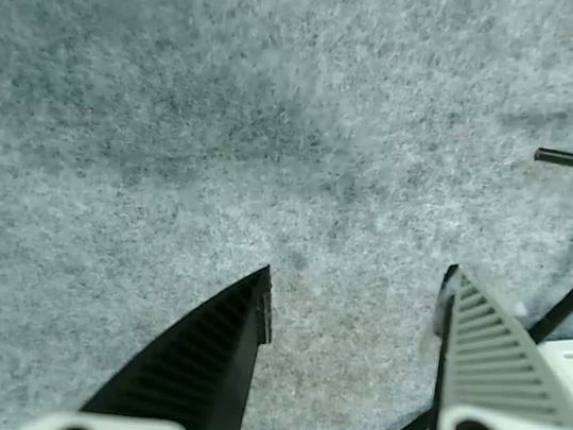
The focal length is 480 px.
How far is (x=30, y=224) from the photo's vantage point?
0.15 m

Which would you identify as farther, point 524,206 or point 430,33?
point 524,206

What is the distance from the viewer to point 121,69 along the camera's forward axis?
0.12 meters

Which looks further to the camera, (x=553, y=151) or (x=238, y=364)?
(x=553, y=151)

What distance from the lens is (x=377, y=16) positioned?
0.12 metres

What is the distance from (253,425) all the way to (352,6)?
15.4 centimetres

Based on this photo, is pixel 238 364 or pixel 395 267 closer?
pixel 238 364

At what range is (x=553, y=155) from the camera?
12.2cm

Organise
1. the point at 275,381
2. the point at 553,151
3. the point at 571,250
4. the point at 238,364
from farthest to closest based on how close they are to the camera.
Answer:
the point at 275,381
the point at 571,250
the point at 553,151
the point at 238,364

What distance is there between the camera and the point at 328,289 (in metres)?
0.16

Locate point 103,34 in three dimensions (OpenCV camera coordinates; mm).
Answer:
(-45, -45, 120)

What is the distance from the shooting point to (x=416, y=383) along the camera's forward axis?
17.8cm

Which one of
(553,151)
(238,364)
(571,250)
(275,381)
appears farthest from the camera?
(275,381)

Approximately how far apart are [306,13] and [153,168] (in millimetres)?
59

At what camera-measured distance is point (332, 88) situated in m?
0.13

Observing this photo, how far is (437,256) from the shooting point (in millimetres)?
151

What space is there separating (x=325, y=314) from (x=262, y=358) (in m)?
0.03

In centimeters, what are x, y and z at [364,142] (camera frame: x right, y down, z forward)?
(2.2, -2.0, 13.3)

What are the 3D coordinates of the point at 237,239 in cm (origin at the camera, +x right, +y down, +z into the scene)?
(-1.5, 0.8, 14.9)

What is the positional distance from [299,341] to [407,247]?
0.05 meters

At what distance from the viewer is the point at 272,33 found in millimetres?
120

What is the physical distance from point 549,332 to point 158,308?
13.1 cm

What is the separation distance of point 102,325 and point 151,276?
0.091 feet
